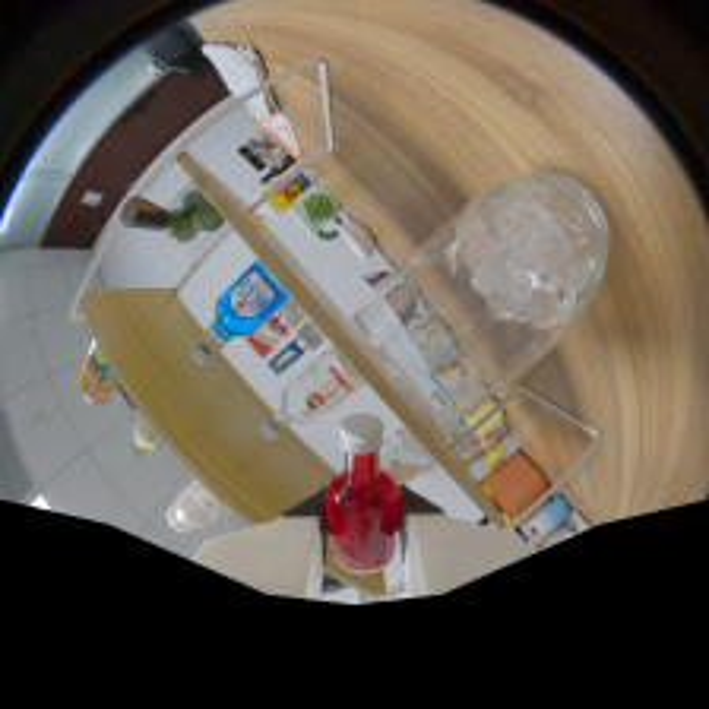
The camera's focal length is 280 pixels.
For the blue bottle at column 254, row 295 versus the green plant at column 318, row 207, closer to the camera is the blue bottle.
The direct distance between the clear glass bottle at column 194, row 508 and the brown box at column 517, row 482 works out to 29.5 in.
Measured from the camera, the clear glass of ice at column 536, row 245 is 3.0 in away.
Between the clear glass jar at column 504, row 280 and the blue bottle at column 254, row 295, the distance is 6.2 in.
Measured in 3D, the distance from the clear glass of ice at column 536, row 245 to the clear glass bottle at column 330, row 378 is 6.1 in.
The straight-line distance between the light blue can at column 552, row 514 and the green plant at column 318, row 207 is 37.1 in.
